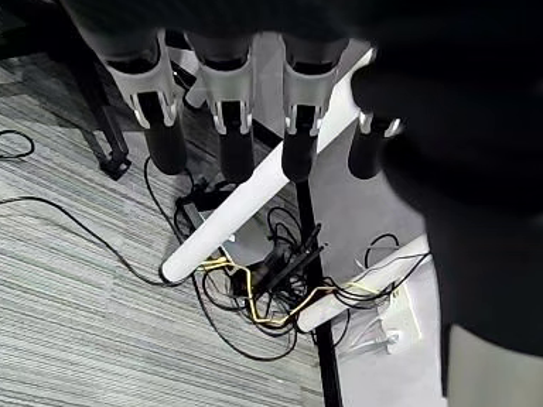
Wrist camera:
### Say how much deeper the spot at [410, 322] sits than the spot at [159, 51]. (Unit: cm) Just the number.
74.3

### For the spot at [4, 118] and the spot at [361, 129], whose distance to the camera is larger?
spot at [4, 118]

### The spot at [146, 366] — depth in cm? Just the number.
70.5

